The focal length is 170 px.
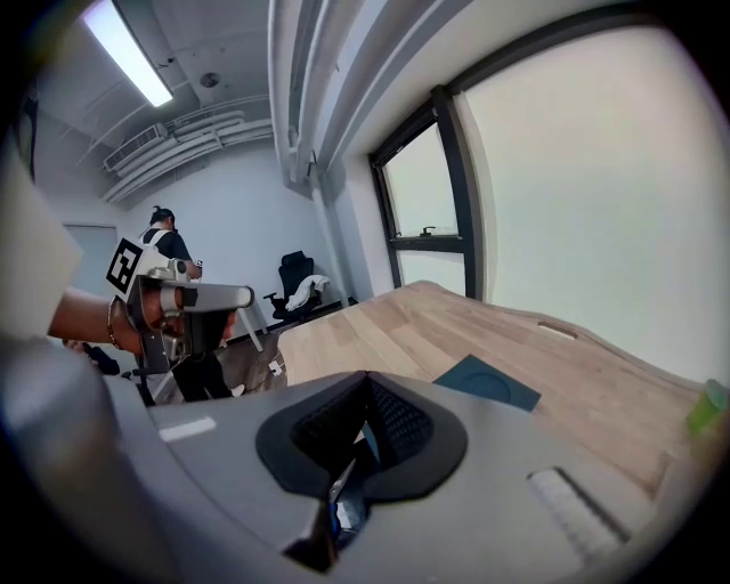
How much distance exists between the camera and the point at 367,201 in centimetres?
152.0

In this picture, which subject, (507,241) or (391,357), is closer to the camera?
(391,357)

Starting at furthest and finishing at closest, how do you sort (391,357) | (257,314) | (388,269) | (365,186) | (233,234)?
(257,314) → (233,234) → (388,269) → (365,186) → (391,357)

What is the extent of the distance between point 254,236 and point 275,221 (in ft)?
1.171

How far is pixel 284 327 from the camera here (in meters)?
2.475

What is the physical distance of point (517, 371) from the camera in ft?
0.922

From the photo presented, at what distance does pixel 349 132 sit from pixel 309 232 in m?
1.537

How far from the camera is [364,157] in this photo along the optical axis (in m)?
1.406

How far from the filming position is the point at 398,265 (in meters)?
1.731

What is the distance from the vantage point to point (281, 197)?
2129mm

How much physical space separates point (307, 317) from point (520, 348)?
95.56 inches

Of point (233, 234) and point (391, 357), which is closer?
point (391, 357)

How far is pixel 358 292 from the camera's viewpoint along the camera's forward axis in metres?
2.332

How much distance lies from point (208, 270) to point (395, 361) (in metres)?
2.826

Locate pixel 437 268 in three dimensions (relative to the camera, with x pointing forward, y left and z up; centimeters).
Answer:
(123.7, -52.9, 14.7)

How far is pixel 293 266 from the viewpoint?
2268 millimetres

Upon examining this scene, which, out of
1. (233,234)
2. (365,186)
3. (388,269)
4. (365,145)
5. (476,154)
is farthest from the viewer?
(233,234)

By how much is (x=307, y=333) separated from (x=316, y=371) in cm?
24.6

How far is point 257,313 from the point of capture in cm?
235.5

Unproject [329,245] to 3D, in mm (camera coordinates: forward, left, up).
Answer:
(2115, 479, 536)

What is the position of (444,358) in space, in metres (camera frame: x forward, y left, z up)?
(0.390, -0.192, -0.175)

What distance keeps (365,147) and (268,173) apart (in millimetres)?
1609
